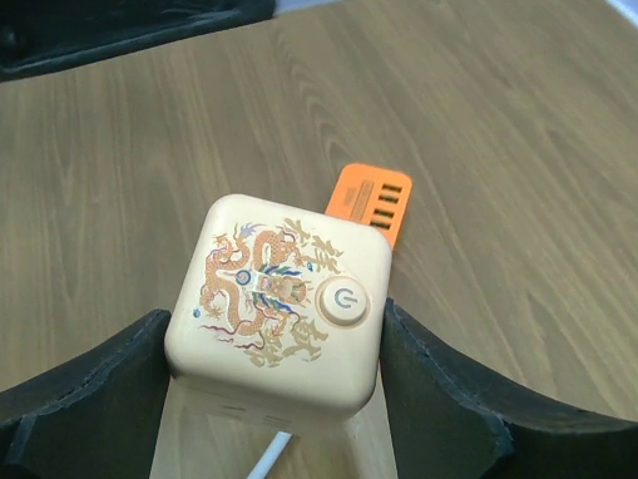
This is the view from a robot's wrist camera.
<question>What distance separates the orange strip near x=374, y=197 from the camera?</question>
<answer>0.329 meters.</answer>
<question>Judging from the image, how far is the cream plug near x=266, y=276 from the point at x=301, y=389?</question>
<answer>0.031 meters.</answer>
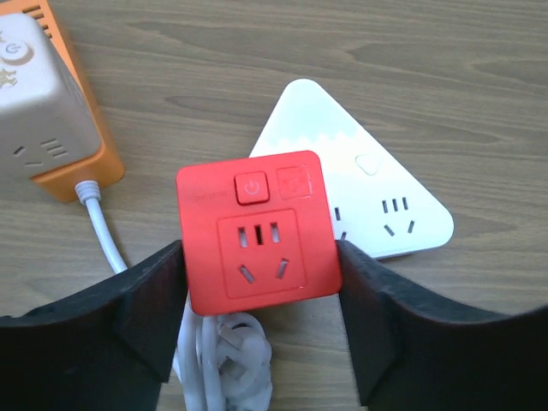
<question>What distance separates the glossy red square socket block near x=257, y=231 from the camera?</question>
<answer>0.131 meters.</answer>
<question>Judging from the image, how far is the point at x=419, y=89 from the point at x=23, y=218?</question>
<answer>0.309 meters.</answer>
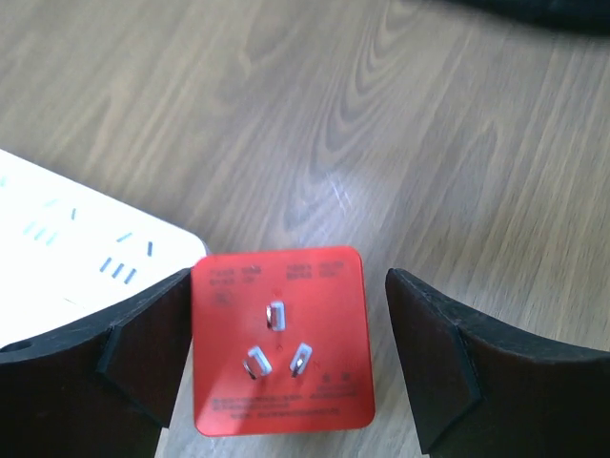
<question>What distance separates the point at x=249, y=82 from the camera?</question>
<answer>0.220 meters.</answer>
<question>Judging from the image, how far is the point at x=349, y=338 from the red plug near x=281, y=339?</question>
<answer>0.023 meters.</answer>
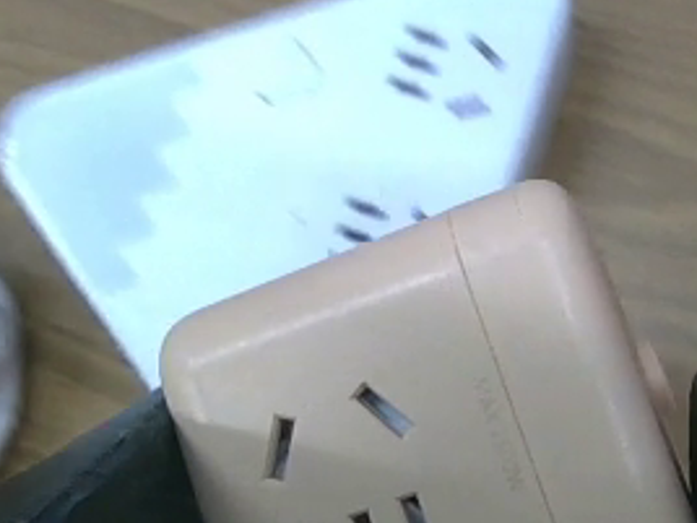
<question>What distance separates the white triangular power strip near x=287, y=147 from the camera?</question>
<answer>0.233 meters.</answer>
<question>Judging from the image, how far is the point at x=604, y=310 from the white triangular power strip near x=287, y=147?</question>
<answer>0.124 meters.</answer>
